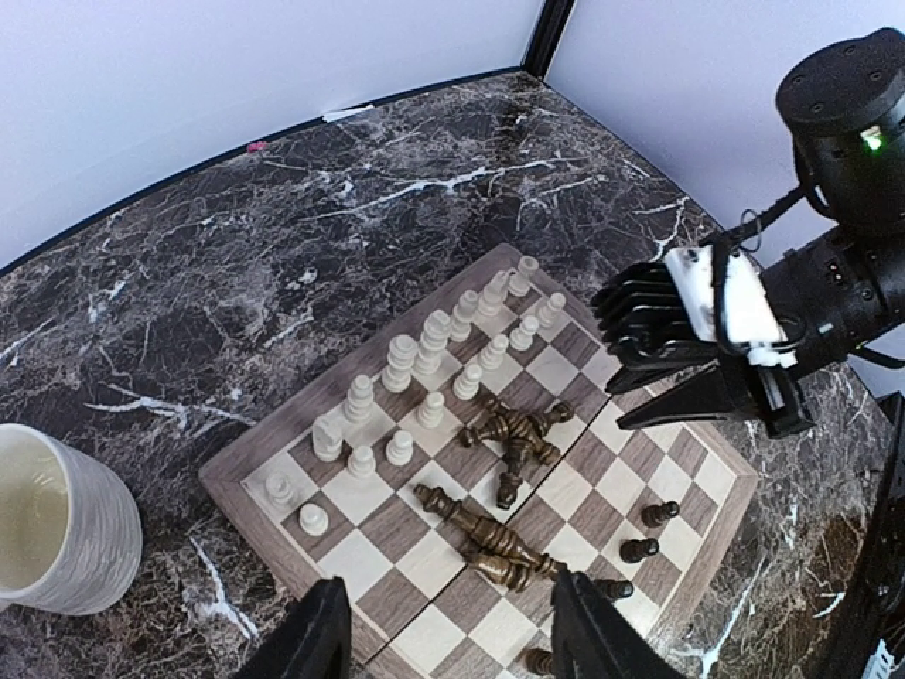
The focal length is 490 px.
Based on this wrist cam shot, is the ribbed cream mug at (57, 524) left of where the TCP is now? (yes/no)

Yes.

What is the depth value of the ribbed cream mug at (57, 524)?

22.1 centimeters.

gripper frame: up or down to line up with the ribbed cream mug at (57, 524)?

Down.

